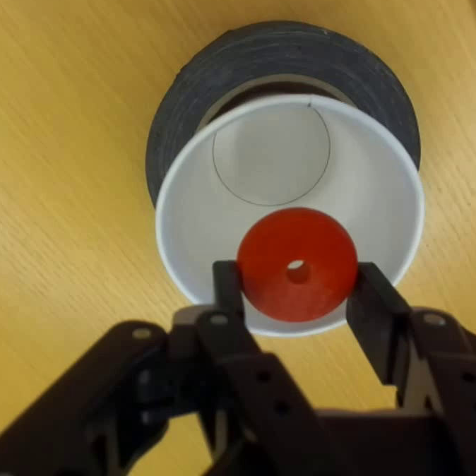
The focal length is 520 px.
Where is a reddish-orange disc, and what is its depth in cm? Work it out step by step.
Position in the image: (295, 251)
Edges: (286, 209), (310, 319)
Span in pixels = √((310 − 286)² + (319 − 209)²) = 113 px
True span ≈ 3.5 cm
Distance from the camera = focal length × true span / span in pixels = 520 × 3.5 / 113 = 16.1 cm
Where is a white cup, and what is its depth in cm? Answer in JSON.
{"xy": [295, 152], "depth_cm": 26.3}
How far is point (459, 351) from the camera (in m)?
0.112
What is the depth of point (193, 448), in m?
0.368
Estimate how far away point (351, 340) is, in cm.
32.2
